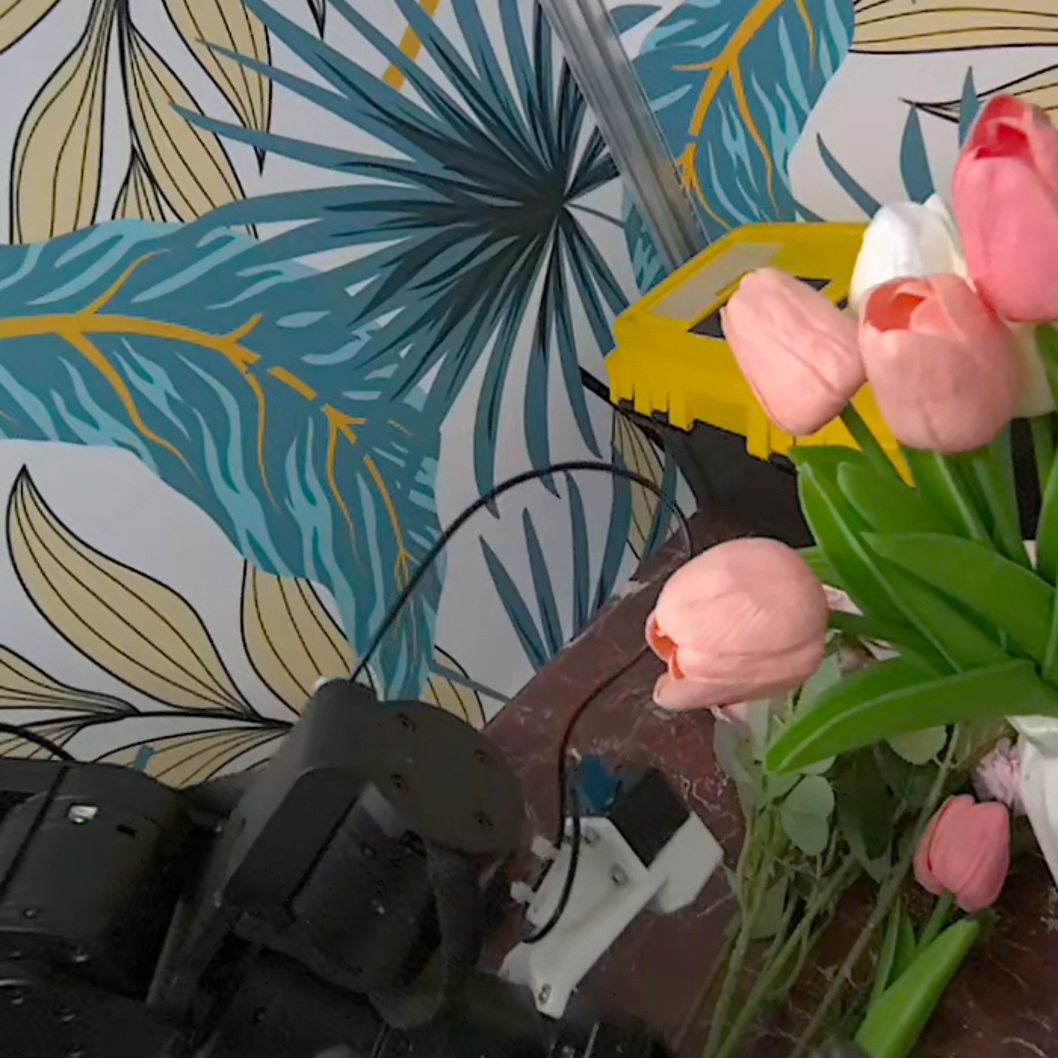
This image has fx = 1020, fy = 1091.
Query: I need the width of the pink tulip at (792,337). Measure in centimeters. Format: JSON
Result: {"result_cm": 2.9}
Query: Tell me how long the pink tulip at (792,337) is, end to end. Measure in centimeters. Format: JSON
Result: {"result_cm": 4.1}
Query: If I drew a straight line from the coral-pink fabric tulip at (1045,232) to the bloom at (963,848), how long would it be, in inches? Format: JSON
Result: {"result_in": 11.8}
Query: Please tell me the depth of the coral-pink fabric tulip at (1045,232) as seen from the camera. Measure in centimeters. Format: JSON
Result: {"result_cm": 21.4}
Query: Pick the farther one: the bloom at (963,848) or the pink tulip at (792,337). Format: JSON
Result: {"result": "bloom"}
